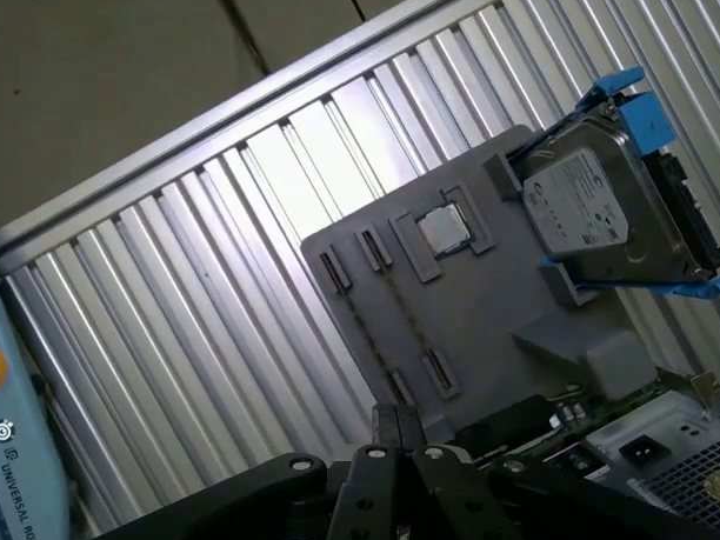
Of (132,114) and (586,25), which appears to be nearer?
(586,25)

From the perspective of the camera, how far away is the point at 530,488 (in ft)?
0.321

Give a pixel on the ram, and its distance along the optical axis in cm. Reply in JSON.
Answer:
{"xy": [410, 322], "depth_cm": 36.8}

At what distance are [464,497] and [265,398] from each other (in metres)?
0.310

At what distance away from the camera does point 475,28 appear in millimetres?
374

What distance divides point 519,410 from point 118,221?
349 millimetres

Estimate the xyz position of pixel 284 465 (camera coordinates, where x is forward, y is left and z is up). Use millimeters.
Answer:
(104, 17, -44)

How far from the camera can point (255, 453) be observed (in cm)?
37.5

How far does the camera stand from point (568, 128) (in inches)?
10.16

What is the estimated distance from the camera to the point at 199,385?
0.377 m

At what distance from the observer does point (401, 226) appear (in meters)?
0.363

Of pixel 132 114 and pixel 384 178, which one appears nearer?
pixel 384 178

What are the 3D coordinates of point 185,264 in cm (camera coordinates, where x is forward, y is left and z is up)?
(37.9, 14.2, 0.5)

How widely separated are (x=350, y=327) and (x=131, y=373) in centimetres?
18.4

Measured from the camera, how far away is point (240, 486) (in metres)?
0.096

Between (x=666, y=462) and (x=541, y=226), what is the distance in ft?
0.606

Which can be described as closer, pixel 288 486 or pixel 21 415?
pixel 288 486

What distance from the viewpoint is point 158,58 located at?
107.6cm
